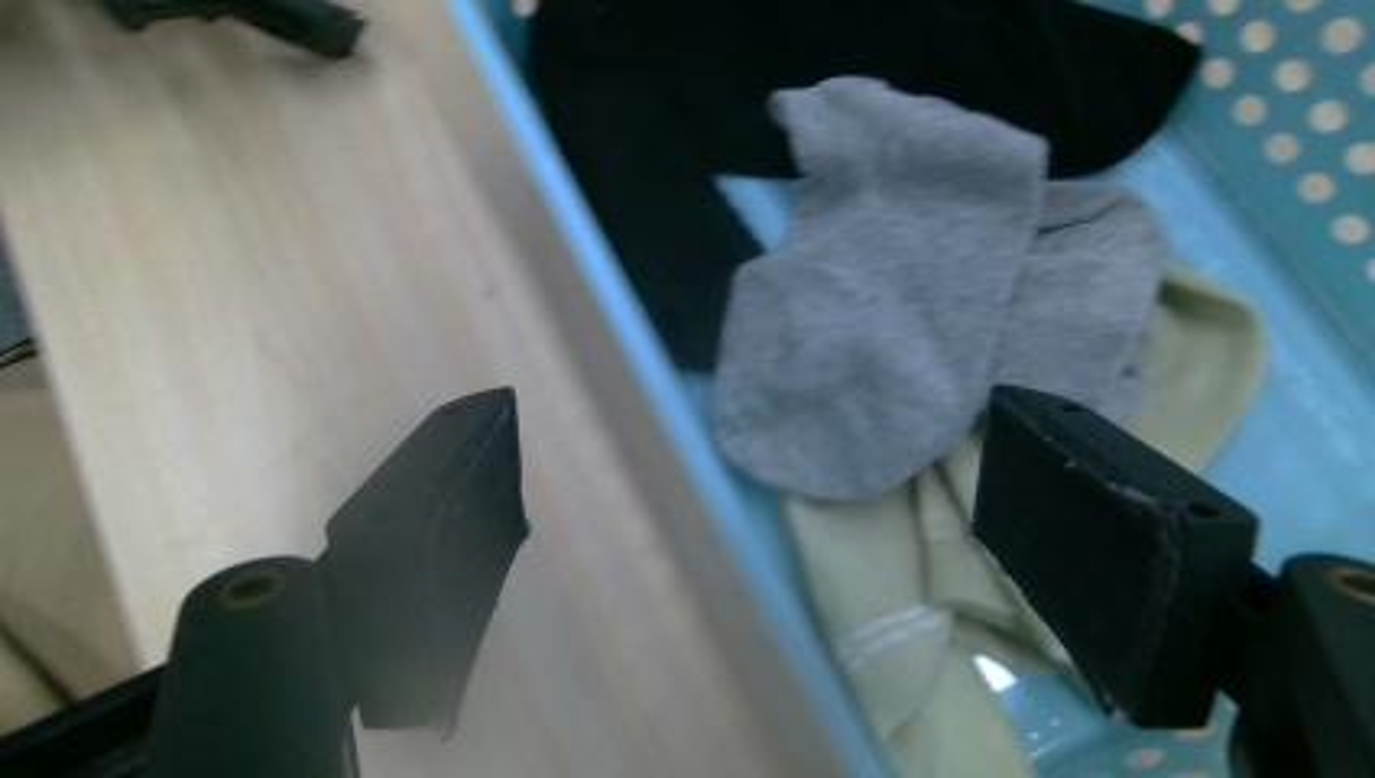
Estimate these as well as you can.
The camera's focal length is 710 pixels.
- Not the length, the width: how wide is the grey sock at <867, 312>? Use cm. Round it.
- Roughly 7 centimetres.
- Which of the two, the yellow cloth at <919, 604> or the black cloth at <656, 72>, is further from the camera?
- The black cloth.
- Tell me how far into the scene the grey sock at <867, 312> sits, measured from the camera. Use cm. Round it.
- Roughly 20 centimetres.
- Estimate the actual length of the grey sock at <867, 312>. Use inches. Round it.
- Roughly 4 inches.
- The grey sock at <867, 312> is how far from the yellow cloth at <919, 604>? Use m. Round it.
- Roughly 0.08 metres.
